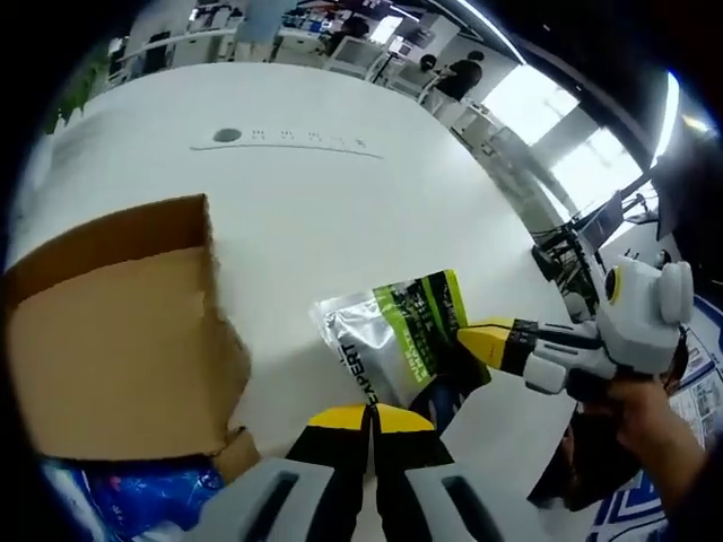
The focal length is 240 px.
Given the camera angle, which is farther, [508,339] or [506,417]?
[506,417]

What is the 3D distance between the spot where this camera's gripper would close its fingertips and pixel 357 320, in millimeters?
38

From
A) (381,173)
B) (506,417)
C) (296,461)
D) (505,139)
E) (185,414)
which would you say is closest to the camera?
(296,461)

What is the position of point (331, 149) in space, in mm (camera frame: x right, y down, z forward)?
(-59, -208, 291)

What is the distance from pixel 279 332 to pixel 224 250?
0.279 ft

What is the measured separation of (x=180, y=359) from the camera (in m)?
0.116

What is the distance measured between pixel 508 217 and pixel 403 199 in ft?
1.212

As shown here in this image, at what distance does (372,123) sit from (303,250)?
1.240 ft

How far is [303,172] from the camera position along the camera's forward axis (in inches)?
9.67

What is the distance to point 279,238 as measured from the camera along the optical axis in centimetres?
19.5

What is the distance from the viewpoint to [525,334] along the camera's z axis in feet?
0.489

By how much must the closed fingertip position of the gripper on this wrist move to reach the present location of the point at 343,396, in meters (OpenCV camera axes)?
(-0.019, 0.025, 0.039)

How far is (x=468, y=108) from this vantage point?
2.801m

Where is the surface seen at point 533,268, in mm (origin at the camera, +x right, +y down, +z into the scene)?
(368, -61, 453)

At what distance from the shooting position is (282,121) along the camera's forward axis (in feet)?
0.916

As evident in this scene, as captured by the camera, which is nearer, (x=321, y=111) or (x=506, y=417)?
(x=506, y=417)

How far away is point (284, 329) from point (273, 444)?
8.4cm

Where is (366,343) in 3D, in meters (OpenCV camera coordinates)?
(-0.003, 0.027, 0.131)

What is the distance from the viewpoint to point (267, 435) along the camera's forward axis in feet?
0.417

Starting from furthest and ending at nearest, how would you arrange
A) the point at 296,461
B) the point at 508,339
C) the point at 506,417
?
the point at 506,417 → the point at 508,339 → the point at 296,461

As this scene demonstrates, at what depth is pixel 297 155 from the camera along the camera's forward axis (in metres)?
0.256

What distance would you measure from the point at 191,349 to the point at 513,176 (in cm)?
285.4

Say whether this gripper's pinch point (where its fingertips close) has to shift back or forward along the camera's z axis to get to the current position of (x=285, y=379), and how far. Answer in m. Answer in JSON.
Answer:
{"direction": "forward", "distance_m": 0.026}

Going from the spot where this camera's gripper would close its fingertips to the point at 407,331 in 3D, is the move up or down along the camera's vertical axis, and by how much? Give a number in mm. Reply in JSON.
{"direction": "up", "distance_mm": 25}

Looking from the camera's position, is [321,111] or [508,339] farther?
[321,111]

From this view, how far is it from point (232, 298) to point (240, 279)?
0.017 metres

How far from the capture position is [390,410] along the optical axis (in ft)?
0.326
